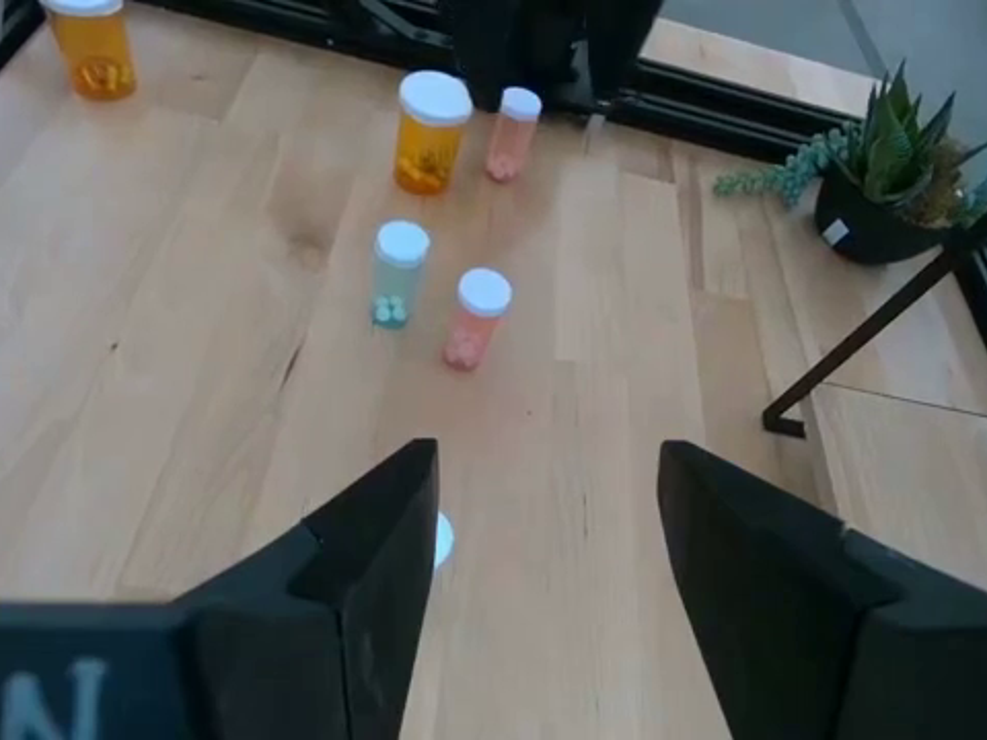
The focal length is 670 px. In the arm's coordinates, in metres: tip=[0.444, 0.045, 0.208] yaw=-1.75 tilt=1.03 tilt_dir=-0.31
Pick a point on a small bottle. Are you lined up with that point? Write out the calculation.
Small bottle: pixel (484, 288)
Spot straight below the gripper: (406, 720)
Gap right in the image ≈ 0.017 m
Gap up in the image ≈ 0.183 m
Image right, in the arm's axes = (cos(yaw), sin(yaw)) = (cos(-1.75), sin(-1.75)) = (-0.178, -0.984)
Image up, in the arm's axes = (-sin(yaw), cos(yaw)) = (0.984, -0.178)
Move = gap right × image right + gap up × image up = 0.017 × (-0.178, -0.984) + 0.183 × (0.984, -0.178) = (0.177, -0.049) m
New position = tip + move = (0.444, 0.045) + (0.177, -0.049) = (0.621, -0.004) m
Distance to move = √(0.177² + (-0.049)²) = 0.184 m
Lined up (within 0.02 m)? 0.184 ≥ 0.02, so no
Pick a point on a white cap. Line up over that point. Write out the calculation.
White cap: pixel (434, 93)
Spot straight below the gripper: (406, 720)
Gap right in the image ≈ -0.017 m (measured parallel to the ground, though from here the point appears right of the landing spot)
Gap up in the image ≈ 0.330 m
Image right, in the arm's axes = (cos(yaw), sin(yaw)) = (cos(-1.75), sin(-1.75)) = (-0.178, -0.984)
Image up, in the arm's axes = (-sin(yaw), cos(yaw)) = (0.984, -0.178)
Move = gap right × image right + gap up × image up = -0.017 × (-0.178, -0.984) + 0.330 × (0.984, -0.178) = (0.328, -0.042) m
New position = tip + move = (0.444, 0.045) + (0.328, -0.042) = (0.772, 0.003) m
Distance to move = √(0.328² + (-0.042)²) = 0.331 m
Lined up before the move (within 0.02 m)? 0.331 ≥ 0.02, so no
